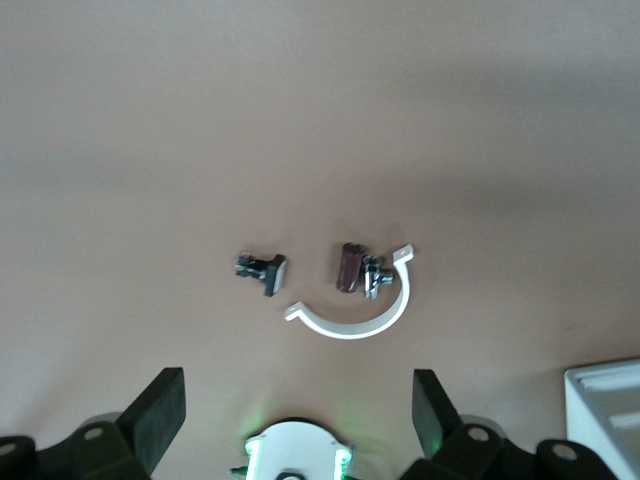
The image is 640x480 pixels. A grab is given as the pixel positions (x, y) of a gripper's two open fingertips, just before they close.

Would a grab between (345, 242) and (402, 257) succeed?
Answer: No

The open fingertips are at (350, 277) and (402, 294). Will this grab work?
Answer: No

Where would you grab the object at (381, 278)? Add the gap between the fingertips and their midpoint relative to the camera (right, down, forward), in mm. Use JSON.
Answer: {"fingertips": [[330, 268], [387, 289]], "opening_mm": 84, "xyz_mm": [49, 47, 523]}

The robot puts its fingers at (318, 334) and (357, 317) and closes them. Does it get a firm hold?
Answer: Yes

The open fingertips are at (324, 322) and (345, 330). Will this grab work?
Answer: No

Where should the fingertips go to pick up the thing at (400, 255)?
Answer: [[386, 293], [387, 331]]

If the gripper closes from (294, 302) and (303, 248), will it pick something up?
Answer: No

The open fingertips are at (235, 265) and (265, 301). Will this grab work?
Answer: No

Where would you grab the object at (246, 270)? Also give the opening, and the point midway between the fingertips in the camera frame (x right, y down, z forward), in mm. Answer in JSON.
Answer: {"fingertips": [[262, 293], [264, 246]], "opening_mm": 75, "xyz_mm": [-81, 36, 526]}

